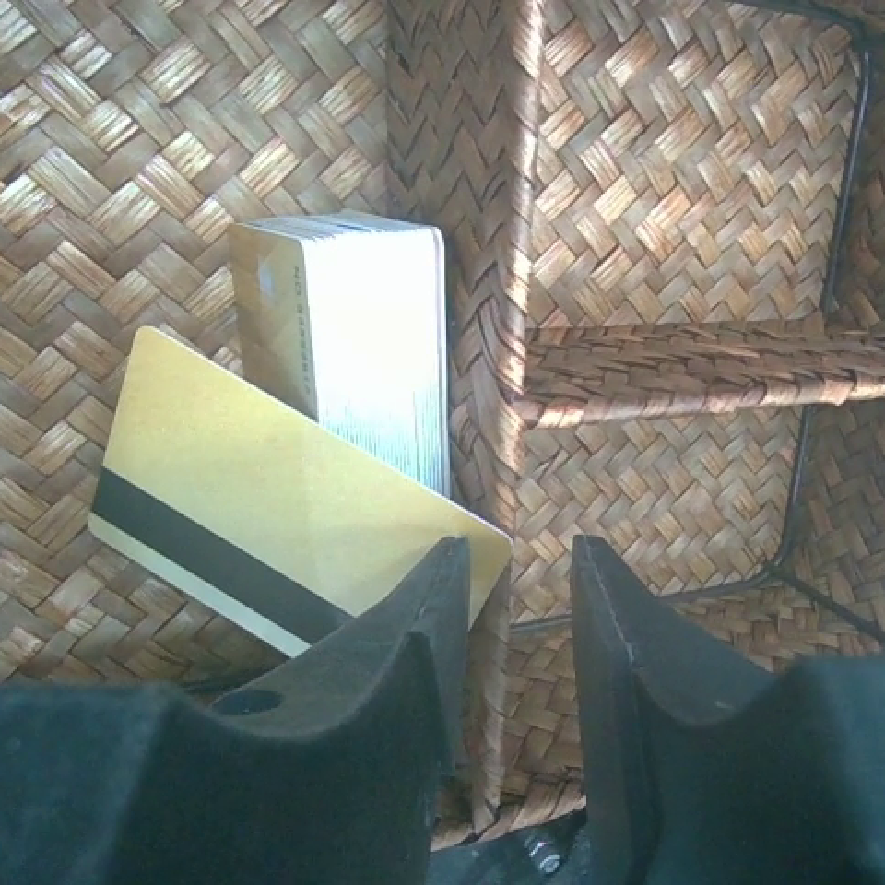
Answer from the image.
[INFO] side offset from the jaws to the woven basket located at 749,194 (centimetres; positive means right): +7.6
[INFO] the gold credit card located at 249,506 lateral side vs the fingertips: left
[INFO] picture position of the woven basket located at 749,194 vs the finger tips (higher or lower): higher
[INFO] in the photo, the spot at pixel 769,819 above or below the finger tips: below
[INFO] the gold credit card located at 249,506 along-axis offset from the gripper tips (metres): 0.012
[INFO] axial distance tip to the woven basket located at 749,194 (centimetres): 13.2
